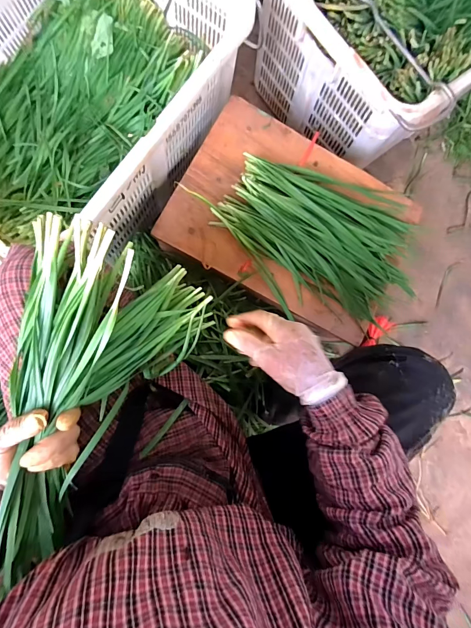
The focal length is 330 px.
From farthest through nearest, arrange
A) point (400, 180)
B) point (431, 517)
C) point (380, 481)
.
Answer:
point (400, 180) → point (431, 517) → point (380, 481)

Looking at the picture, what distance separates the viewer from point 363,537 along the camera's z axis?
1.125ft

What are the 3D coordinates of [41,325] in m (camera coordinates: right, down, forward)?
(-0.198, 0.011, 0.337)

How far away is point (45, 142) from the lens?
669mm

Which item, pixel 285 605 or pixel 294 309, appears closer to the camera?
pixel 285 605

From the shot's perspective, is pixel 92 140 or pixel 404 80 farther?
pixel 92 140

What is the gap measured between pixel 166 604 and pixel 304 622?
114 millimetres

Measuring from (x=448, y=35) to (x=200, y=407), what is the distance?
0.803 m

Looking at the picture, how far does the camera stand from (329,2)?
2.090 ft

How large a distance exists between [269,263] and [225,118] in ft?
0.972

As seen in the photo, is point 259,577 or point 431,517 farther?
point 431,517

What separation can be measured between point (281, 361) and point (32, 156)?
67.6cm

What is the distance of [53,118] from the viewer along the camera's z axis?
0.714 m

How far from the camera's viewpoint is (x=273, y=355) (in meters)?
0.390

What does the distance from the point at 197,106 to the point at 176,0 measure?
0.229 meters

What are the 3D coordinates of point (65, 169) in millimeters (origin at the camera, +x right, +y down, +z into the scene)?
(-348, -297, 676)

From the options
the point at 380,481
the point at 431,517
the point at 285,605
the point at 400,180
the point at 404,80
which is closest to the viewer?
the point at 285,605

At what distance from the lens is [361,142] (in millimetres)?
726

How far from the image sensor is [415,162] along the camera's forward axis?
0.979m

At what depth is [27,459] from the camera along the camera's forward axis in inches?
13.41

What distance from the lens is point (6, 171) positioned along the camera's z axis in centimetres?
67.8

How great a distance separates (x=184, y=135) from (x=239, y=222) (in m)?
0.249

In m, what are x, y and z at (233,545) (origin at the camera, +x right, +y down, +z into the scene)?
(-0.002, 0.237, 0.339)
